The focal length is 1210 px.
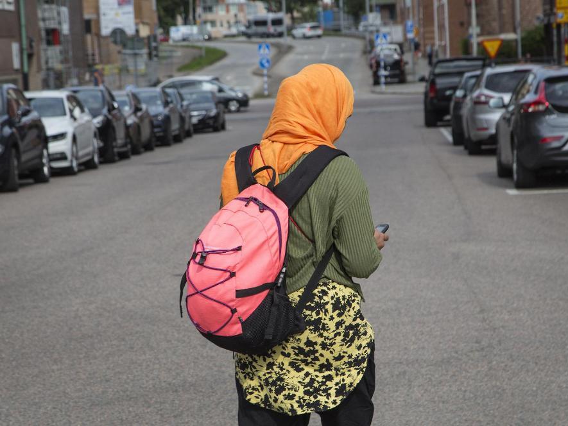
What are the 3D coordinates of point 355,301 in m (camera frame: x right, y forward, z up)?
(0.22, 3.65, -0.27)

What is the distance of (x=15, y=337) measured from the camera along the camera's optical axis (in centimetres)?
765

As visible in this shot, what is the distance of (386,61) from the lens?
66.2 metres

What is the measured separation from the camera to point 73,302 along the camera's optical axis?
8.81 metres

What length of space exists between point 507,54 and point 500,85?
43.1m

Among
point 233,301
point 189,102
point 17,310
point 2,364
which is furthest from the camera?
point 189,102

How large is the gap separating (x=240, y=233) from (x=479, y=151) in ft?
64.4

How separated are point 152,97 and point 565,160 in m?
18.8

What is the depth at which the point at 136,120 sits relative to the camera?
2804 centimetres

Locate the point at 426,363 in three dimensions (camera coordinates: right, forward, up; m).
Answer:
(0.78, 6.58, -0.82)

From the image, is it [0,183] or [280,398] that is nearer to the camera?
[280,398]

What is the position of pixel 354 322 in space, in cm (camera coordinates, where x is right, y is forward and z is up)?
(21, 365, -33)

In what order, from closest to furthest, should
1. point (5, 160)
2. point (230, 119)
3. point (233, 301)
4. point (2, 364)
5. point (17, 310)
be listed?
point (233, 301)
point (2, 364)
point (17, 310)
point (5, 160)
point (230, 119)

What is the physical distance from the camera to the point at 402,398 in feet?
19.4

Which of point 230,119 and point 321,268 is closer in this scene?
point 321,268

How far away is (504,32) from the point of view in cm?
7034

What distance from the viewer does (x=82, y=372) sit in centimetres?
665

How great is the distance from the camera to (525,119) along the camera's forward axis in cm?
1526

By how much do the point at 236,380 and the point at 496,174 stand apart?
1483 centimetres

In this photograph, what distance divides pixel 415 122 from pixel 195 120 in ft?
22.4

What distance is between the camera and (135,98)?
96.5 feet

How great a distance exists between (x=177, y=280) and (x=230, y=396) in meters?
3.72
